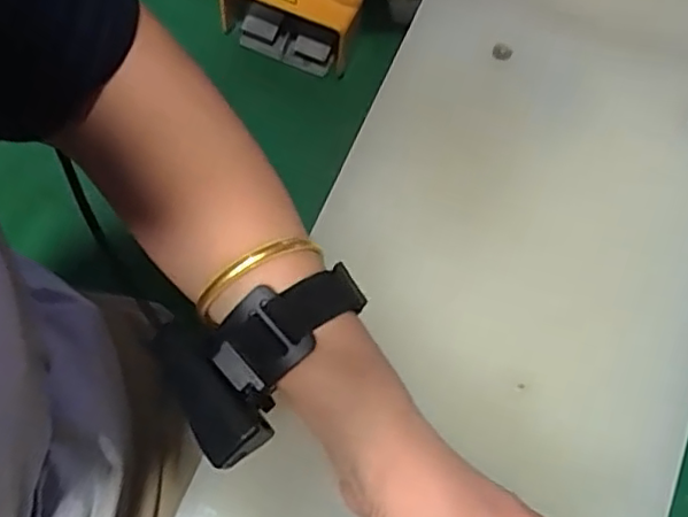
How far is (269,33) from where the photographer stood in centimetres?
141.3

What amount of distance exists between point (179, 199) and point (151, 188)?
0.014 m

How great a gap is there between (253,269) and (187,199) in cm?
4.0

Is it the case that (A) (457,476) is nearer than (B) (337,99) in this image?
Yes

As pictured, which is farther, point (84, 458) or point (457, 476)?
point (84, 458)

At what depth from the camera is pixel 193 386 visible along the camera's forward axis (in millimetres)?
319

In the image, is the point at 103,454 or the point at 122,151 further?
the point at 103,454

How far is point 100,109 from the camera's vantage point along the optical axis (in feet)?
0.963

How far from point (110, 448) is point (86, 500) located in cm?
3.2

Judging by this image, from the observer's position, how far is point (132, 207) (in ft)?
1.001

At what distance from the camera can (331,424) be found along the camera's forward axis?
286mm

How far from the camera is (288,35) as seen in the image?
1.388 m

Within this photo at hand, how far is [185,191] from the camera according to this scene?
0.292 metres

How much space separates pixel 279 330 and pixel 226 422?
5.6 cm

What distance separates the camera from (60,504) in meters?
0.374

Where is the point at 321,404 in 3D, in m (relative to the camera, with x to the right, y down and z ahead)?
(-0.010, 0.060, 0.286)

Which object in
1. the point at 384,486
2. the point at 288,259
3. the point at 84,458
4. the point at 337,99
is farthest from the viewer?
the point at 337,99

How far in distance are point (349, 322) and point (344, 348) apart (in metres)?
0.012

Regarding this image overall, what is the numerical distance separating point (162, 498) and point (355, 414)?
0.268 m

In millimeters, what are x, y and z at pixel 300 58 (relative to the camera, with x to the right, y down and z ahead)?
(-89, -398, 1417)

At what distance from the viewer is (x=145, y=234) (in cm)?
30.8

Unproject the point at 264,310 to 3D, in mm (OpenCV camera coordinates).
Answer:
(-33, 22, 291)

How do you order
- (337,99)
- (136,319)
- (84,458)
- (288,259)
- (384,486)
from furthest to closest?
1. (337,99)
2. (136,319)
3. (84,458)
4. (288,259)
5. (384,486)
